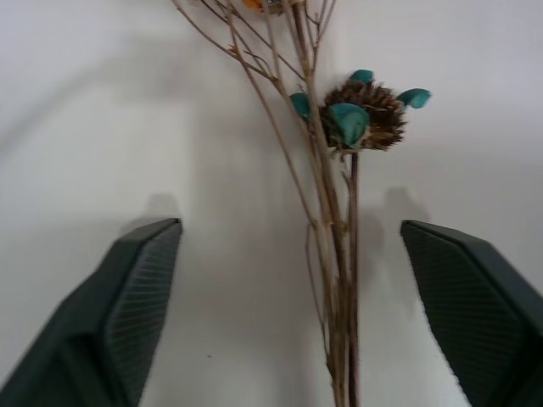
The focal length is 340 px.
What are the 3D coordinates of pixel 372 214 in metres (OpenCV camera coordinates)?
(0.036, 0.003, 0.119)

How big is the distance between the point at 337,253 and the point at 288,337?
31mm

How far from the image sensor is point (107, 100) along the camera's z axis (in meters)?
0.115

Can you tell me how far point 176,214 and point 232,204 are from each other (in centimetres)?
1.9

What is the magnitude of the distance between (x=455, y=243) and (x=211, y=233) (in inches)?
2.86

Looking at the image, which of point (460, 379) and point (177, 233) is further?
point (177, 233)

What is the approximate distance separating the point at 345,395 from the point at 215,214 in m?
0.069

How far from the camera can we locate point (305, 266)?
11.3cm

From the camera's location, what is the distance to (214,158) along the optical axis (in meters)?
0.119

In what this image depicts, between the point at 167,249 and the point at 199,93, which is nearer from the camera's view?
the point at 167,249

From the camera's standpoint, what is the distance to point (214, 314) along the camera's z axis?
0.105 m

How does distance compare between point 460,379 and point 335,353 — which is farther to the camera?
point 335,353

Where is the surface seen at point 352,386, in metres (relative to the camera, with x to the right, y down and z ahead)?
(0.023, 0.053, 0.097)

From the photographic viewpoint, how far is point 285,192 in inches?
4.67

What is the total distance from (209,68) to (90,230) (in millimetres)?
70

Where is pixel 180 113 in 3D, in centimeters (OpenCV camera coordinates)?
(-3.3, -3.3, 11.9)

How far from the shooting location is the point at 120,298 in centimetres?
6.3

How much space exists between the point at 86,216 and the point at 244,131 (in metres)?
0.061

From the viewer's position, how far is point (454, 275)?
0.249 feet

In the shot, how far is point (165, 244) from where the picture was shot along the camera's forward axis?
0.087 meters

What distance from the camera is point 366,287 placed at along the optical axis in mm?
111
